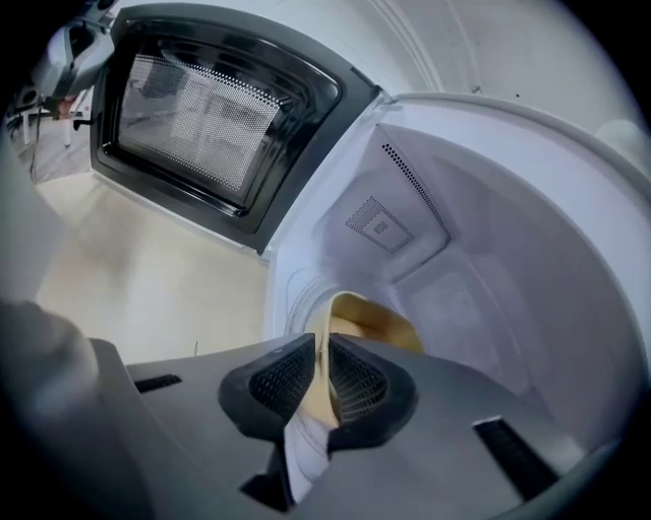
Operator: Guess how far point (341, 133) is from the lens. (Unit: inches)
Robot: Point (341, 133) sits about 4.7 inches away.
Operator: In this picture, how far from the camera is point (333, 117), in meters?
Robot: Around 0.109 meters.
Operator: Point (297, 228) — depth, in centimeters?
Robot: Close to 18.5 centimeters.
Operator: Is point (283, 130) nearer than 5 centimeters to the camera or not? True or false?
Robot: False
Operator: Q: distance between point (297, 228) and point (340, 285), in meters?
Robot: ~0.111 meters
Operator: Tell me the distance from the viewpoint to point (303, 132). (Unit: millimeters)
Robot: Maybe 120 millimeters.
